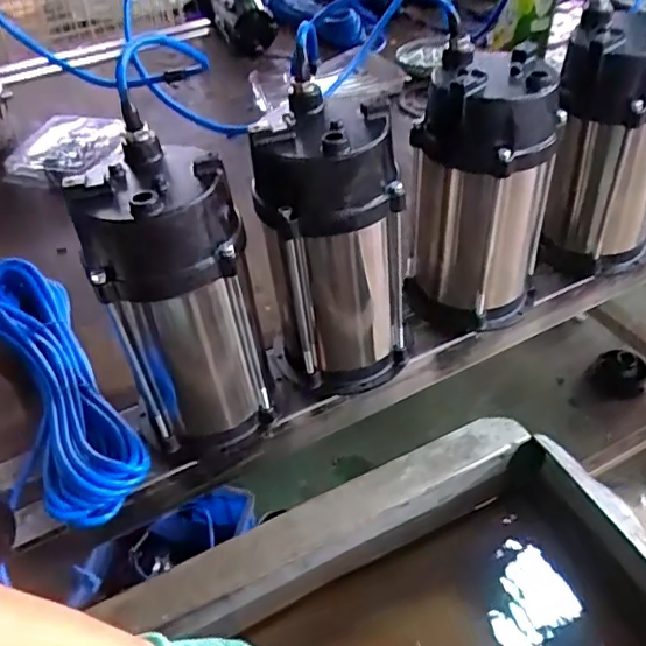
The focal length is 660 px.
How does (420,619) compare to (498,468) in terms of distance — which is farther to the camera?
(420,619)

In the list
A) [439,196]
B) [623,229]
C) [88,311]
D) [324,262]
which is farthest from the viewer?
[88,311]

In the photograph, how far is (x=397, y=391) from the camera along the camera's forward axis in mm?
679

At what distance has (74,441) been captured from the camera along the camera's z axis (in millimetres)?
583

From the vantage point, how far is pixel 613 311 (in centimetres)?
145.0

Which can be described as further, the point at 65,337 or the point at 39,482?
the point at 65,337

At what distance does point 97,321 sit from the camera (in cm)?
91.0

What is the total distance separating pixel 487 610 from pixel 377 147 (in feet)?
1.496

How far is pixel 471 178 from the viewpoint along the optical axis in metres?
0.592

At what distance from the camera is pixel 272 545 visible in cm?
53.0

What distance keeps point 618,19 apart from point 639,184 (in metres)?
0.164

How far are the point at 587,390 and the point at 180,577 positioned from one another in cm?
128.3

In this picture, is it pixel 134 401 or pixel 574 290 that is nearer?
pixel 134 401

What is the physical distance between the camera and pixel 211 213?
46.8cm

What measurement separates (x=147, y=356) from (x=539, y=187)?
387mm

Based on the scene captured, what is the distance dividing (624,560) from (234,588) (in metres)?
0.323

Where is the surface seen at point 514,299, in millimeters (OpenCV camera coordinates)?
(201, -25, 687)

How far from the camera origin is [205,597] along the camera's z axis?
0.513 m

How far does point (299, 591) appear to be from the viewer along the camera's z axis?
0.571 metres

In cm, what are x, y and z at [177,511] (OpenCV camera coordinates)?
(-28.4, 36.9, 128.5)

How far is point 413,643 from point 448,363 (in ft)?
0.921

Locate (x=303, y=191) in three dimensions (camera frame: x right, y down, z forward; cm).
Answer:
(-1.5, -10.0, 49.8)

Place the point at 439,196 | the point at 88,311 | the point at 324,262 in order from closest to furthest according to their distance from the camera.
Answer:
the point at 324,262, the point at 439,196, the point at 88,311
